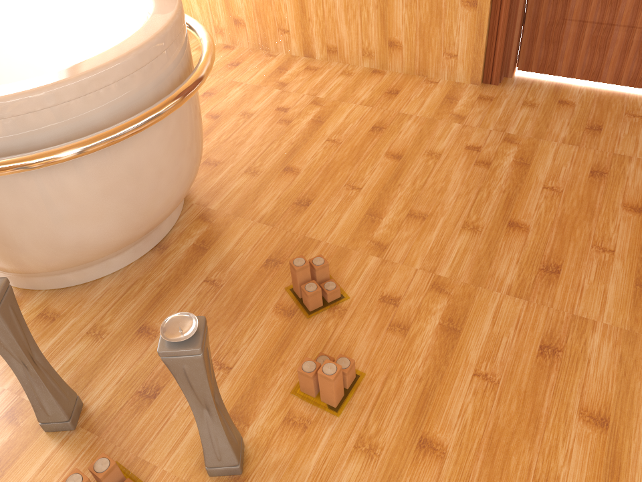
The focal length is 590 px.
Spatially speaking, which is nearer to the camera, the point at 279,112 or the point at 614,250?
the point at 614,250

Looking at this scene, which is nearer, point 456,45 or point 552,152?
point 552,152

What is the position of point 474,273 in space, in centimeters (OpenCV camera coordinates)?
(45, 10, 175)

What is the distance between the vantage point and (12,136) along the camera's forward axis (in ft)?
4.41

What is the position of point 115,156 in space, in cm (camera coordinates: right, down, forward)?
(-52, -21, 150)

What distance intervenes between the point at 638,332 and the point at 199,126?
54.1 inches

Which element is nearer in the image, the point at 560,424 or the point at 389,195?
the point at 560,424

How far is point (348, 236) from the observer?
1.91m

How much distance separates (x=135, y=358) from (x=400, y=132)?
4.35ft

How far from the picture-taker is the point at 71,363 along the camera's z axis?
1613 mm

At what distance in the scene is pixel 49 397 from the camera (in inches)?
54.3

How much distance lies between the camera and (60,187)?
4.82ft

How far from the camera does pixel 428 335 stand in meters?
1.60

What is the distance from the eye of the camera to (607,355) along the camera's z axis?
1507 mm

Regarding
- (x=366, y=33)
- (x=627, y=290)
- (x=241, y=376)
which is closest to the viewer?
(x=241, y=376)

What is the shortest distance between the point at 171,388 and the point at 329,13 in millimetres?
1883

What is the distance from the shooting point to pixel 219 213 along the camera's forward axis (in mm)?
2044

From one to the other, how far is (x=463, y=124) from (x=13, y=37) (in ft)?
5.70

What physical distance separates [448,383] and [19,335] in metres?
0.99

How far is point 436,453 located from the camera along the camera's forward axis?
1347mm

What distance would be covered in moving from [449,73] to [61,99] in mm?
1768

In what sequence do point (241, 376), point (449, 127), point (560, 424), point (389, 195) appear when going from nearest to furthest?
1. point (560, 424)
2. point (241, 376)
3. point (389, 195)
4. point (449, 127)

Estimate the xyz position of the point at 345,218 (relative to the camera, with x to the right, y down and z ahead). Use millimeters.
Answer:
(82, -75, 1979)
